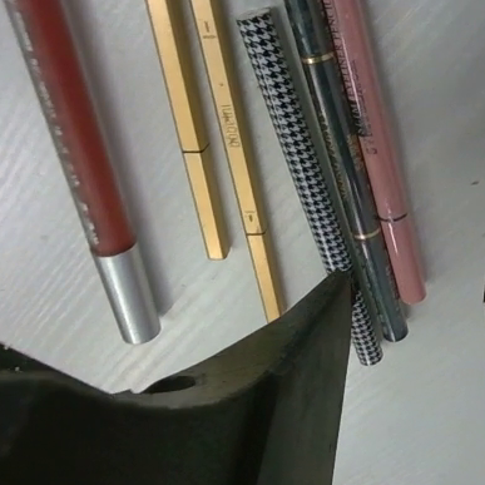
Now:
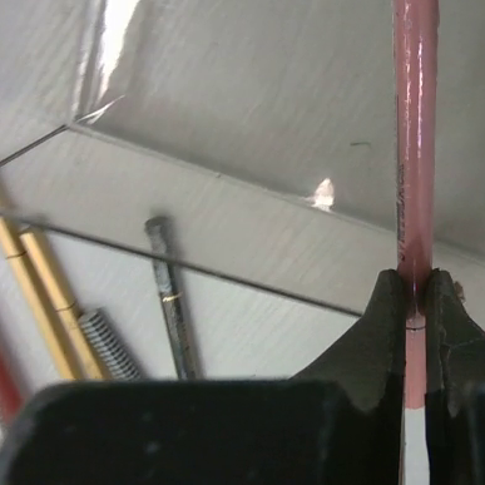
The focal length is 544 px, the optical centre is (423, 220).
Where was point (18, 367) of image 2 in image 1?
[105, 105]
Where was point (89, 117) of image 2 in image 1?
out of view
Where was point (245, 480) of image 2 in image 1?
on the gripper
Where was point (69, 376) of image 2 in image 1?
[189, 131]
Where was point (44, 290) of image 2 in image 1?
out of view
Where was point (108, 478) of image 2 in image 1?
on the gripper
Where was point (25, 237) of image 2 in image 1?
out of view
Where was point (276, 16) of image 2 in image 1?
out of view
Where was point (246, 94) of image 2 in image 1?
out of view
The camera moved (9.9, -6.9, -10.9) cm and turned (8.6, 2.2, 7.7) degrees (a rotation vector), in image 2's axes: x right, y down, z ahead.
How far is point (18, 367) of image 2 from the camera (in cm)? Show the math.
Match in image 1: (105, 105)
Lens distortion: too large to triangulate
Estimated depth ≈ 26.2 cm
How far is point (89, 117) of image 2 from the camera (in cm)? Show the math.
Match in image 1: out of view, so can't triangulate
Estimated depth ≈ 22.1 cm
